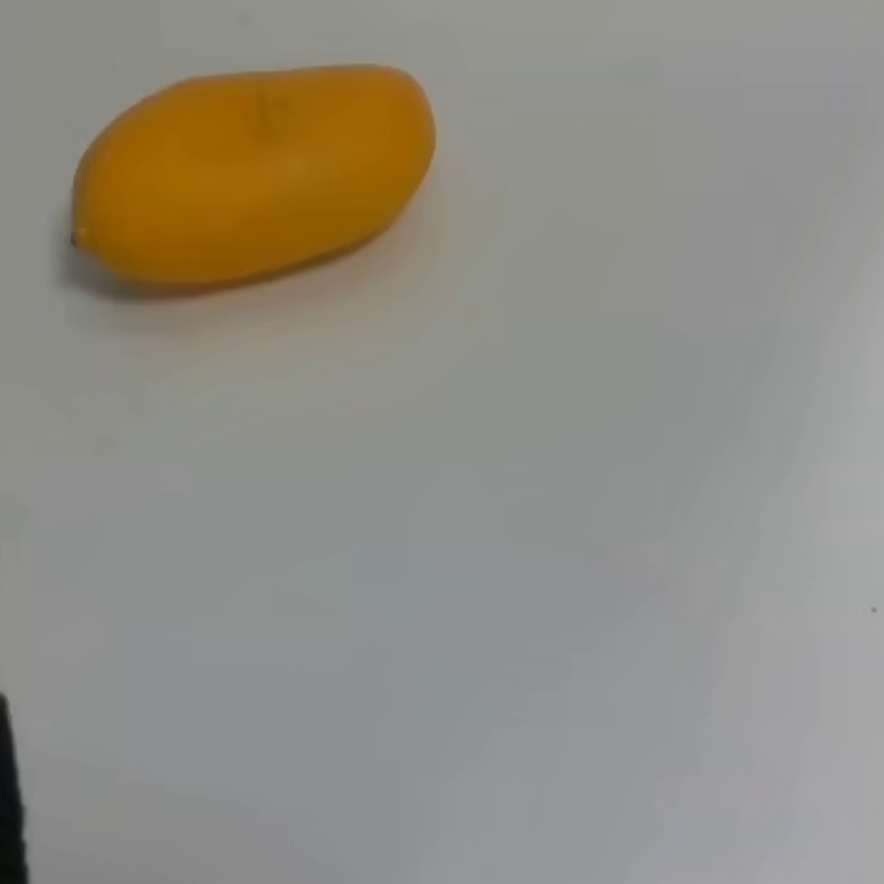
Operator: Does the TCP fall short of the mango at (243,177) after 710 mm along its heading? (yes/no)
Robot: No.
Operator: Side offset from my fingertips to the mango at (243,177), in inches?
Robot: 2.9 in to the left or so.
